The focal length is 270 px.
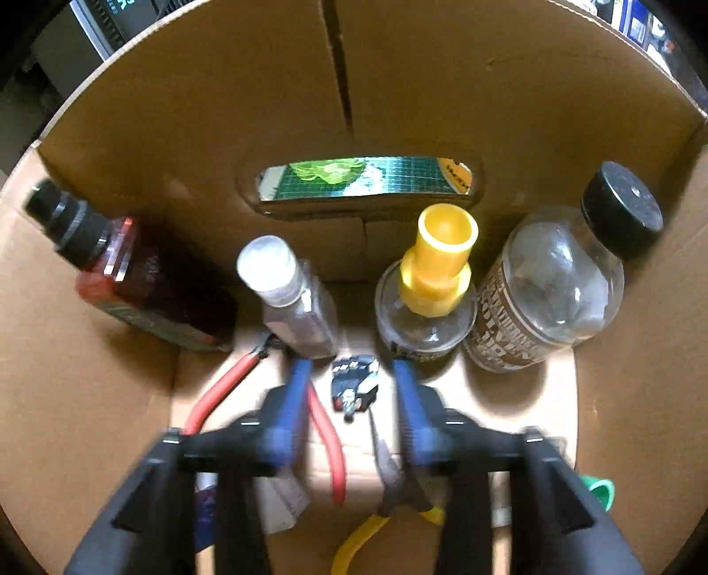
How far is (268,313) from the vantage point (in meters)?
0.090

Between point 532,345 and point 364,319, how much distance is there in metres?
0.084

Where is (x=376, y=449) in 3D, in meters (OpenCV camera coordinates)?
(0.011, 0.072, 0.115)

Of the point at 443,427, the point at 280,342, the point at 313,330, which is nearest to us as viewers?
the point at 443,427

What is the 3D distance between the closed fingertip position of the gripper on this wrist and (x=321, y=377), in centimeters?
1.7

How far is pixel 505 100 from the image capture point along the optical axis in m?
0.052

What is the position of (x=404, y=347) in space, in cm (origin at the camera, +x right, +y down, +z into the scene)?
(2.1, 2.1, 10.8)

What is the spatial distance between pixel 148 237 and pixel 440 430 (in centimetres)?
13.6

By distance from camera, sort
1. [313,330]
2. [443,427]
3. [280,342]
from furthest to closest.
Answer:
[280,342], [313,330], [443,427]

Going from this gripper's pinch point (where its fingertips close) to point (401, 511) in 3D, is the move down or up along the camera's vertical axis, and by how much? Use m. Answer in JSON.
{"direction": "down", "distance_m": 0.071}

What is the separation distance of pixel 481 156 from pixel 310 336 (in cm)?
9.0

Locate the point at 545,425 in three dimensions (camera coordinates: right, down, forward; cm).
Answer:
(10.3, 6.9, 10.8)

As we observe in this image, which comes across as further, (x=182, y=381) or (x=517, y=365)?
(x=182, y=381)

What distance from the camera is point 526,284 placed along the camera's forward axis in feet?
0.262

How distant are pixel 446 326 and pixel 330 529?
0.387ft

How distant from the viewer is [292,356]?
13.8cm

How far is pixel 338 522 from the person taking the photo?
104 millimetres

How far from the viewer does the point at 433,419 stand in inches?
3.10

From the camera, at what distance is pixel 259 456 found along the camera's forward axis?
0.065m

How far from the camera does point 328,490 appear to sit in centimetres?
11.1

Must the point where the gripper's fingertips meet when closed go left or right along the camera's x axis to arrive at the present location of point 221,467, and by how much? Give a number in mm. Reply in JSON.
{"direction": "left", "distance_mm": 35}

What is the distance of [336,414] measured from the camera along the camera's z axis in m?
0.126

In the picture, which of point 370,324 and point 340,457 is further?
point 370,324

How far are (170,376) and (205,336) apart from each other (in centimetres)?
5.2

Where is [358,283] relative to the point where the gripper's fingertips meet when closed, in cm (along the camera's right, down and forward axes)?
(0.3, -4.2, 1.9)
